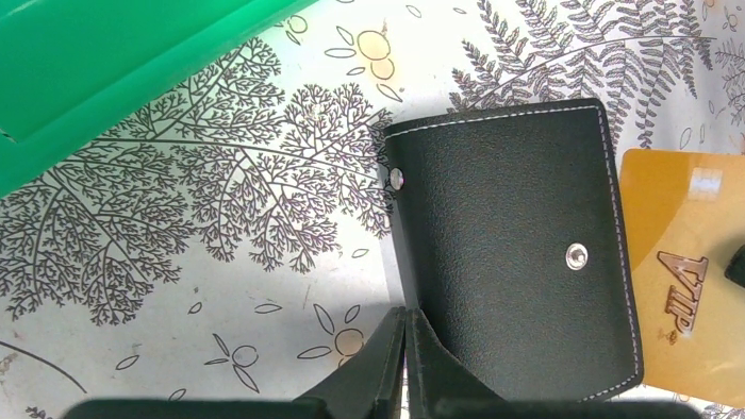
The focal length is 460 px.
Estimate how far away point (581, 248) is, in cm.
15.2
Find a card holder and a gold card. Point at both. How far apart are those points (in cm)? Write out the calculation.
Card holder: pixel (506, 174), depth ≈ 14.4 cm
Gold card: pixel (710, 202), depth ≈ 14.9 cm
Offset across the image ≈ 6.9 cm
Depth offset = 14.9 − 14.4 = 0.5 cm
Straight-line distance = √(offset across the image² + depth offset²) = √(6.9² + 0.5²) = 6.9 cm
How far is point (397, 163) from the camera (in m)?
0.140
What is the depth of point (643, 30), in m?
0.202
